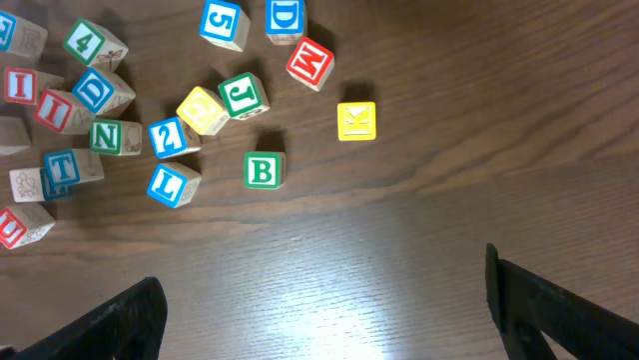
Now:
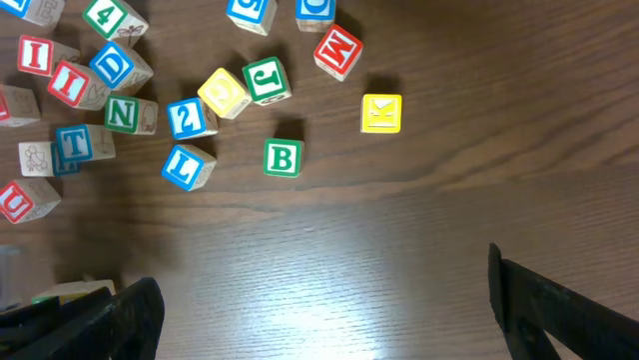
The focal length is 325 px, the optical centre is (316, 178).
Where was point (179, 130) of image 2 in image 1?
[161, 149]
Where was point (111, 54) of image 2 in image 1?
[92, 80]
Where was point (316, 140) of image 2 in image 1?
[296, 151]
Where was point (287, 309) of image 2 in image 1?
[279, 318]
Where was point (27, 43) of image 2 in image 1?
[12, 74]
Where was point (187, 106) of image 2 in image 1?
[167, 126]
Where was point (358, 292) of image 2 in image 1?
[349, 298]
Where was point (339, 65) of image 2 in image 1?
[312, 76]
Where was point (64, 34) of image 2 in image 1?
[48, 63]
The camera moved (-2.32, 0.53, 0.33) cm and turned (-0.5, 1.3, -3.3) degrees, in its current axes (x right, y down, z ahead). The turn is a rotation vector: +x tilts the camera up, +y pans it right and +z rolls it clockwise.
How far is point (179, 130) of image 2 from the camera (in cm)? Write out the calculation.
Same point in image 1: (161, 149)
Lens distortion: small
With the camera's turn undone = (161, 149) rotated by (0.5, -1.3, 3.3) degrees = (154, 137)
Parallax in x = 154 - 179 = -25 px
Pixels from centre = 154 - 316 = -162 px
Depth = (focal length * move right - pixels from centre * move ahead) / parallax = (325 * (-2.32) - (-162) * 0.33) / (-25) = (-754 - (-53.46)) / (-25) = -700.54 / (-25) = 28.0 cm
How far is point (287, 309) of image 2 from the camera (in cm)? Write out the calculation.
Same point in image 1: (279, 318)
Lens distortion: small
With the camera's turn undone = (279, 318) rotated by (0.5, -1.3, 3.3) degrees = (264, 313)
Parallax in x = 264 - 287 = -23 px
Pixels from centre = 264 - 316 = -52 px
Depth = (focal length * move right - pixels from centre * move ahead) / parallax = (325 * (-2.32) - (-52) * 0.33) / (-23) = (-754 - (-17.16)) / (-23) = -736.84 / (-23) = 32.0 cm
